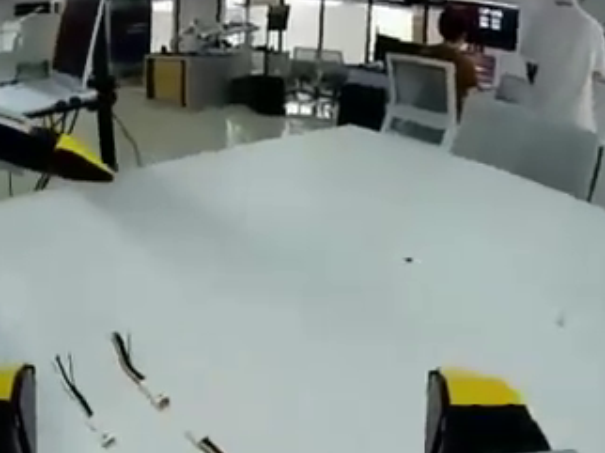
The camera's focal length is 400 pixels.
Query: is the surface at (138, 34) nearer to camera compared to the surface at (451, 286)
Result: No
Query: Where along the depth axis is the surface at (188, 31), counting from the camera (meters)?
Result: 4.74
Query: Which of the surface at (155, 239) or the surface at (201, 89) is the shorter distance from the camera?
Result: surface at (155, 239)
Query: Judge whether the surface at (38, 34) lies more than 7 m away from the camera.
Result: No
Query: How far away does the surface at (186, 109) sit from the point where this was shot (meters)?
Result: 4.46
